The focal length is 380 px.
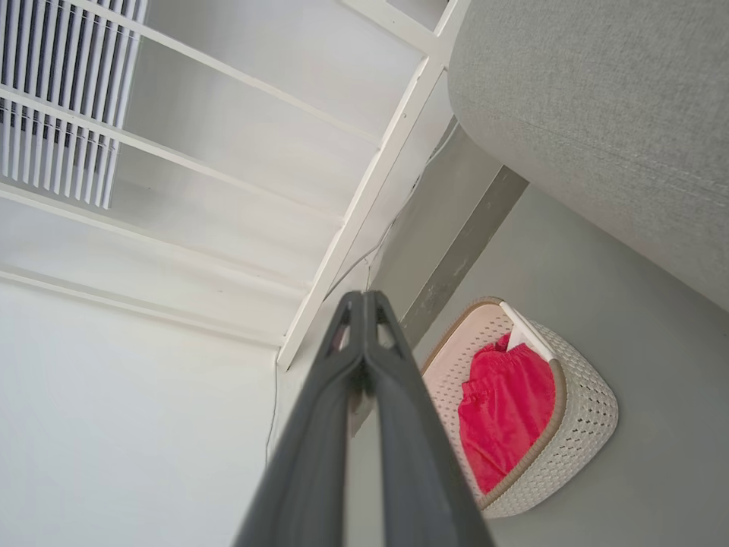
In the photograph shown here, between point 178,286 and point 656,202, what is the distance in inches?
39.47

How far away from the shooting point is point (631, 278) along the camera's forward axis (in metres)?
0.493

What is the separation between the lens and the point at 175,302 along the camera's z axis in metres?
0.950

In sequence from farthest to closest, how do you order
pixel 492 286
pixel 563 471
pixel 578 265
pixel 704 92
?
pixel 492 286
pixel 578 265
pixel 563 471
pixel 704 92

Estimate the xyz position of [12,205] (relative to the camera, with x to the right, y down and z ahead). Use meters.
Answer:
(-0.826, -0.160, 0.818)

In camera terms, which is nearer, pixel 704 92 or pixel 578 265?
pixel 704 92

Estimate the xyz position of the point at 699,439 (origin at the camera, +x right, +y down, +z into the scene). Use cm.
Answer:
(34.2, 17.0, 37.7)

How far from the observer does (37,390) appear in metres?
0.786

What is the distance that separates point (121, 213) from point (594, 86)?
104.7cm

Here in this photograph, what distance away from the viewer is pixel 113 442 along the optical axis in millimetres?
837

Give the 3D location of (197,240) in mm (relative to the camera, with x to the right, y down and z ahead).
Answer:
(-473, -94, 1038)

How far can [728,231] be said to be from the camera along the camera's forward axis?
0.531 feet

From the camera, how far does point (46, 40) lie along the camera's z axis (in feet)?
1.968

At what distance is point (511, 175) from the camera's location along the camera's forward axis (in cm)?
71.3

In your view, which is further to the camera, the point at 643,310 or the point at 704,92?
the point at 643,310

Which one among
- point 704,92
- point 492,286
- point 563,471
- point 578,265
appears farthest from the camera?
point 492,286

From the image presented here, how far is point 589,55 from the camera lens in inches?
8.90

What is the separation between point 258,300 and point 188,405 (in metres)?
0.322

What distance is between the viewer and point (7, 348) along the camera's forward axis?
0.775 meters

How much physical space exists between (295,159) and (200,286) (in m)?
0.427

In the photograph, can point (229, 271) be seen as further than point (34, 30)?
Yes

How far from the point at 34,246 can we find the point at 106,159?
1.025 ft

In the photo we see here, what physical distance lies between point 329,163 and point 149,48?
0.484 m
